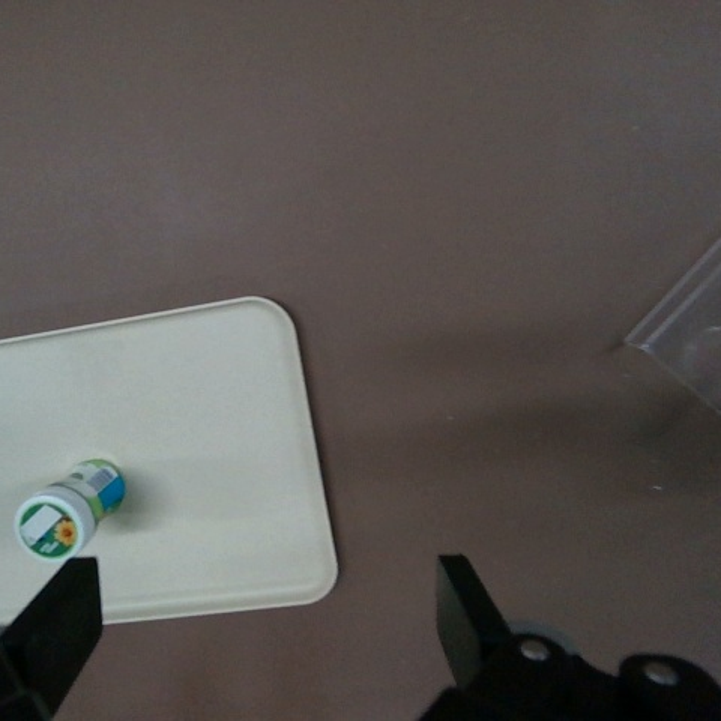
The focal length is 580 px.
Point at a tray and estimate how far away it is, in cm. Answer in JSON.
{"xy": [196, 407], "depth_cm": 48.7}
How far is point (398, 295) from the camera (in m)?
0.46
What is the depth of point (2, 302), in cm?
48.9
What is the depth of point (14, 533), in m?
0.53
